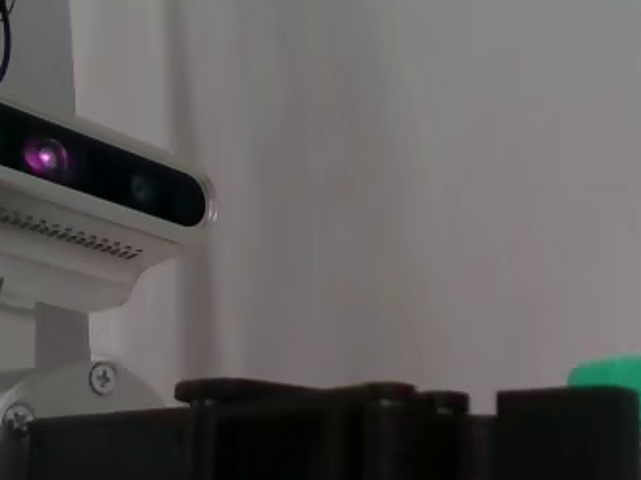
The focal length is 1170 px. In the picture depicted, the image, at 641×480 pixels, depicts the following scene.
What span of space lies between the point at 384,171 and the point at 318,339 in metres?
0.200

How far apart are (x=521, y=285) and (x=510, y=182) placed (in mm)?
82

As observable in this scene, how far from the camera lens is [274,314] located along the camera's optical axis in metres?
1.240

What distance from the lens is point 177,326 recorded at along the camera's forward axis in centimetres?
139.0

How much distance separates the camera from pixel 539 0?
2.918 feet

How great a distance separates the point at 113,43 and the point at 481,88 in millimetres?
759

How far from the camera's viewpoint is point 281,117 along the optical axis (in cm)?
121.8

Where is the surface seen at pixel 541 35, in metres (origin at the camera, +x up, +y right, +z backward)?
(0.155, 0.168, -0.890)

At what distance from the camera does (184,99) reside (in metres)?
1.410

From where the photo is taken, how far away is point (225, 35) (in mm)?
1311

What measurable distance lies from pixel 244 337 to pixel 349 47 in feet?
1.192

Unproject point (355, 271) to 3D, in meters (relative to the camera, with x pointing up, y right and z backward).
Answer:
(-0.030, 0.033, -1.113)

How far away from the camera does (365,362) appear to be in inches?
43.42

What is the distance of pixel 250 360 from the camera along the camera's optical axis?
50.67 inches

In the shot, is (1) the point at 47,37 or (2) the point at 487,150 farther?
(1) the point at 47,37

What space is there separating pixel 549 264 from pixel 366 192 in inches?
9.87

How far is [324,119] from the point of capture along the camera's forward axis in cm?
114.8

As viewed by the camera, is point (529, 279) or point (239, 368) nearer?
point (529, 279)

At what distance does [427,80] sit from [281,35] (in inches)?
9.68

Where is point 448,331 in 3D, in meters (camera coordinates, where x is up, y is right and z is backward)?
(-0.079, 0.109, -0.995)
